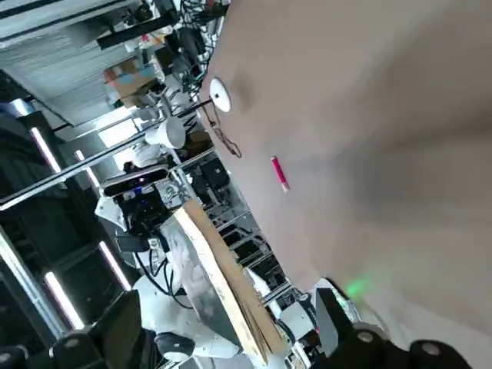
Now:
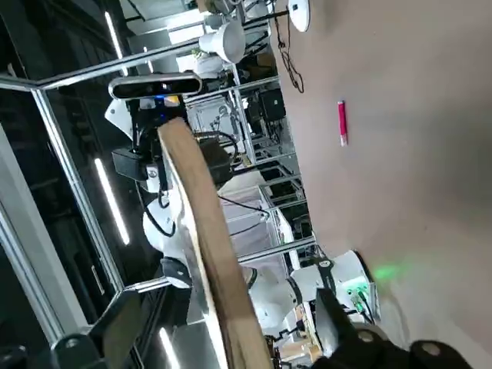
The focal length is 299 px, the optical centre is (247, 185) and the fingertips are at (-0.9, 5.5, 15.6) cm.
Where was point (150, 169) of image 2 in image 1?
[151, 240]
